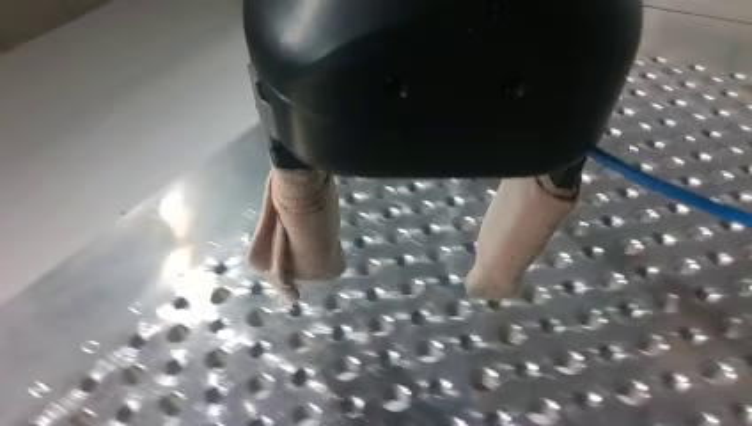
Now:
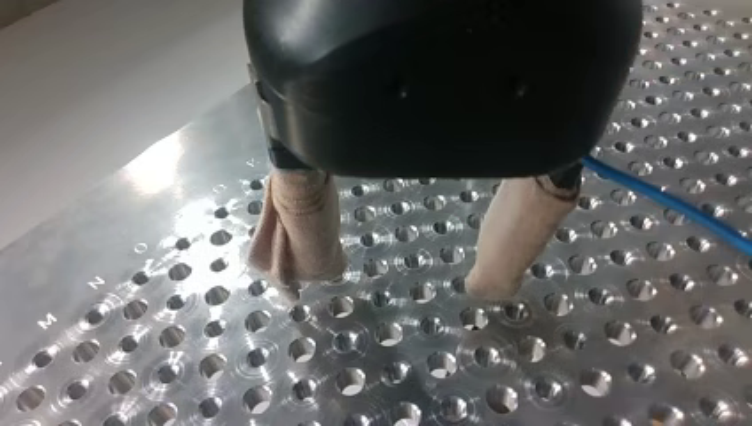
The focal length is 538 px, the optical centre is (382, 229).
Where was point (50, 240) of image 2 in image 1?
out of view
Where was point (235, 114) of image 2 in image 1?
[201, 185]
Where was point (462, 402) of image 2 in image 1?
out of view
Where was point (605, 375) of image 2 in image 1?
out of view
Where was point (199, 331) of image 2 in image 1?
out of view
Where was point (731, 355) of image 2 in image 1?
out of view
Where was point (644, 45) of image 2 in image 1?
[627, 104]
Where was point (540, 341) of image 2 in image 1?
out of view
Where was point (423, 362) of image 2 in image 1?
out of view
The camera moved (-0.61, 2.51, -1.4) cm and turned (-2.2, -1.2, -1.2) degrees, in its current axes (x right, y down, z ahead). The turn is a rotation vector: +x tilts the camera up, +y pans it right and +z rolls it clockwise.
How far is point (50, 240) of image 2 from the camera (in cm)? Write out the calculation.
Same point in image 1: out of view, so can't triangulate
Depth ≈ 21.8 cm
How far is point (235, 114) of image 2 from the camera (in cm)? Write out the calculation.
Same point in image 1: (201, 185)
Lens distortion: small
Corrected for the turn = (201, 185) rotated by (2.2, 1.2, 1.2) degrees = (214, 161)
Parallax in y = 161 - 114 = 47 px
Pixels from centre = 161 - 229 = -68 px
Depth = (focal length × move down - pixels from centre × move ahead) / parallax = (538 × 2.51 - (-68) × (-1.4)) / 47 = (1350.38 - 95.2) / 47 = 1255.18 / 47 = 26.7 cm
